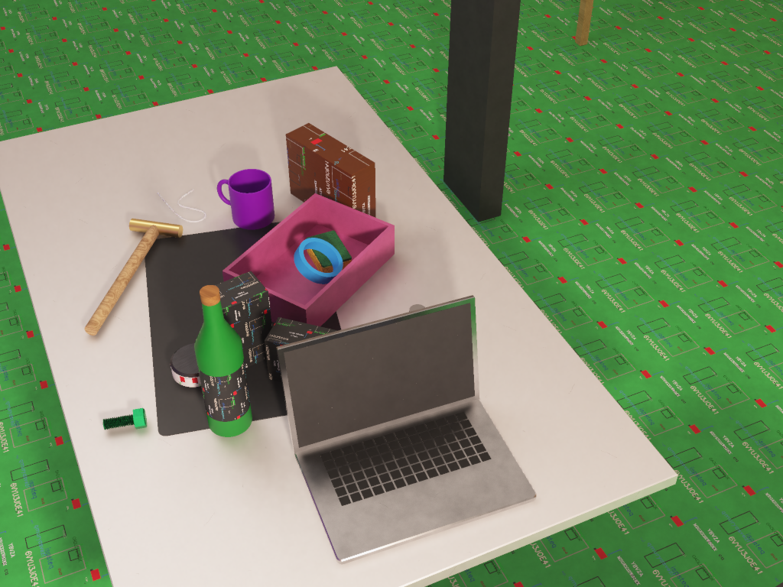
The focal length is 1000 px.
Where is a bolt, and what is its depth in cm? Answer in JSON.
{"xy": [128, 420], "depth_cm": 172.3}
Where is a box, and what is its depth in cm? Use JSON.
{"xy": [329, 170], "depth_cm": 207.7}
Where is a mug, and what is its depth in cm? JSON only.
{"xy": [247, 204], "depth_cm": 209.9}
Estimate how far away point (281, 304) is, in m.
1.881
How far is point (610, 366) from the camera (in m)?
2.696
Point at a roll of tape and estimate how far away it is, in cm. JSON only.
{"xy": [324, 250], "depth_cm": 199.5}
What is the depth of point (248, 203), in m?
2.098
